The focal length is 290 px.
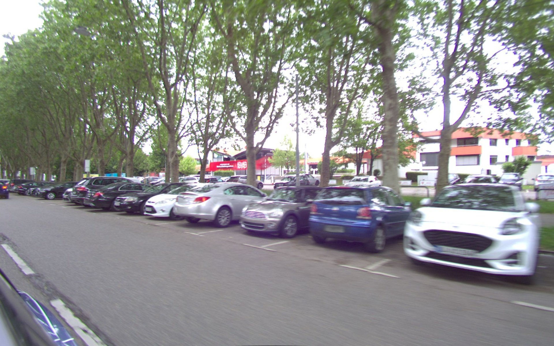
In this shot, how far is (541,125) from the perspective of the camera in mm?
31065

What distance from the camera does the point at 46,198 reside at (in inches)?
915

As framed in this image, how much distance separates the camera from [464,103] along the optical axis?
19.5 metres

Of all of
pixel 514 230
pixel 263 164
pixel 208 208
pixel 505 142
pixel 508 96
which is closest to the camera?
pixel 514 230

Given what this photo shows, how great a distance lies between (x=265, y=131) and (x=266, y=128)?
0.85ft

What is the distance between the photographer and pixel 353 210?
6122 millimetres

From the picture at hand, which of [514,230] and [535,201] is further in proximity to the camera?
[535,201]

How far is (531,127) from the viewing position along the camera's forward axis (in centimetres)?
3025

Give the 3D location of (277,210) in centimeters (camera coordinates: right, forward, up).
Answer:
(13, 766, -99)

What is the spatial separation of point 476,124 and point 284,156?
30632 millimetres

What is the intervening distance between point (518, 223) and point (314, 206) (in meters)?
3.72

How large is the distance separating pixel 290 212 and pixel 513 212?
465 cm

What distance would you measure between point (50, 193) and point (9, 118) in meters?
23.9

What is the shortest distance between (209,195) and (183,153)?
26.6m

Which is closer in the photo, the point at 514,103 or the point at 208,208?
the point at 208,208

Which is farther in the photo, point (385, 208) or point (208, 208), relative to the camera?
point (208, 208)

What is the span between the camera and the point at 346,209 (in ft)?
20.3

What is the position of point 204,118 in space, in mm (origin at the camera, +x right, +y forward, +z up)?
(-8566, 36153, 6514)

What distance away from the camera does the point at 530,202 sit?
15.7 ft

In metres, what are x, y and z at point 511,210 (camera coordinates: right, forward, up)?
(3.78, 4.55, -0.60)

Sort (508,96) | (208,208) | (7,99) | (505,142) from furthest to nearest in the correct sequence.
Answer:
(505,142) → (7,99) → (508,96) → (208,208)

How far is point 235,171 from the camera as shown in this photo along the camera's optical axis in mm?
60160

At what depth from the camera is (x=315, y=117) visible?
94.7 feet
